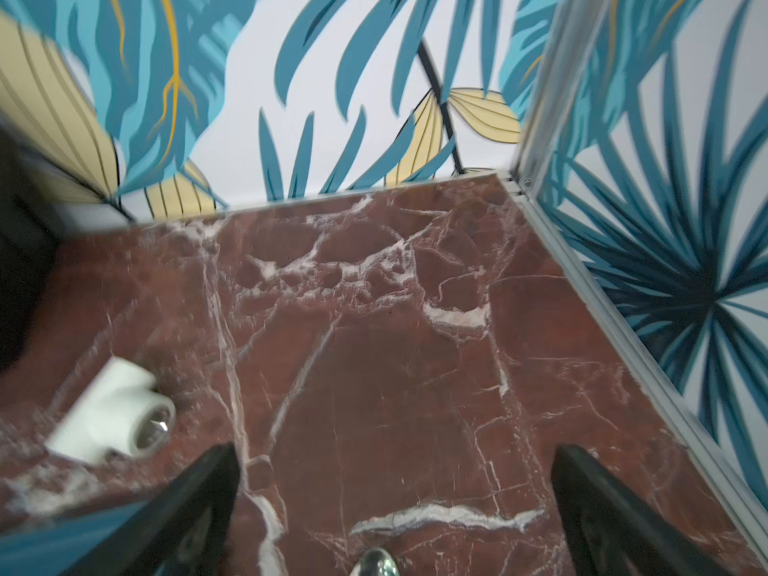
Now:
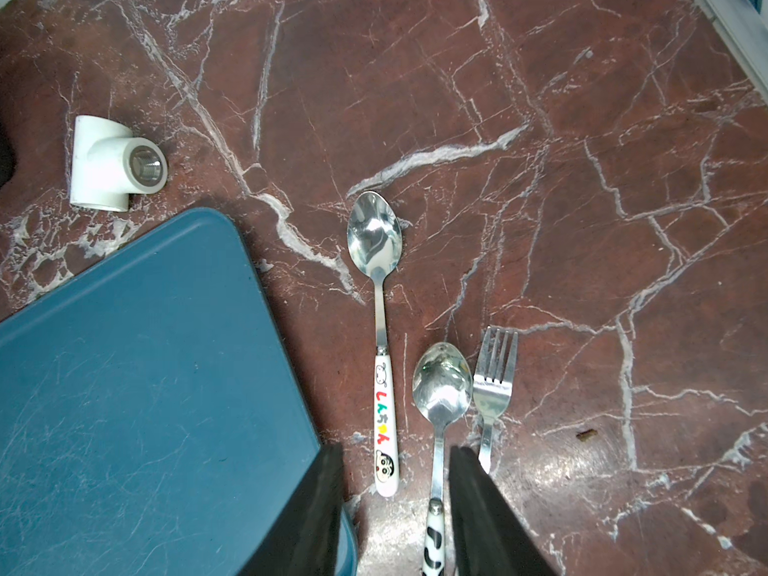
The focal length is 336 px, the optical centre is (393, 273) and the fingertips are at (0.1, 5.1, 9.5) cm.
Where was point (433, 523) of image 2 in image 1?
out of view
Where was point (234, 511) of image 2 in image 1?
out of view
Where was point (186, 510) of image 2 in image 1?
out of view
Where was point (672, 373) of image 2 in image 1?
out of view
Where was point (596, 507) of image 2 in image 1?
out of view
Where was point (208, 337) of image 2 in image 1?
out of view
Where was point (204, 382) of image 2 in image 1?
out of view
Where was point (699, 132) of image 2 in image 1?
out of view
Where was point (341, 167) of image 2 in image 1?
[353, 492]
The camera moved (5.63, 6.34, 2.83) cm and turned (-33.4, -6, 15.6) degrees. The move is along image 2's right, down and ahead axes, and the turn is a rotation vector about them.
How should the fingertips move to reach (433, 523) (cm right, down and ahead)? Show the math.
Same point in image 1: out of view, so can't triangulate
Depth by eye ≈ 20.9 cm
Right of the camera ≈ 2.5 cm
Down from the camera ≈ 14.6 cm
From the fingertips = (right, down, depth) - fingertips = (2.5, 14.6, 20.9) - (0.1, 5.1, 9.5) = (2.4, 9.5, 11.4) cm
Between the fingers? no
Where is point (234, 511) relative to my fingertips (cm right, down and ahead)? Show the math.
Same point in image 1: out of view, so can't triangulate
Depth by eye ≈ 23.2 cm
Right of the camera ≈ -11.0 cm
Down from the camera ≈ 15.4 cm
From the fingertips = (right, down, depth) - fingertips = (-11.0, 15.4, 23.2) - (0.1, 5.1, 9.5) = (-11.1, 10.3, 13.7) cm
Between the fingers? no
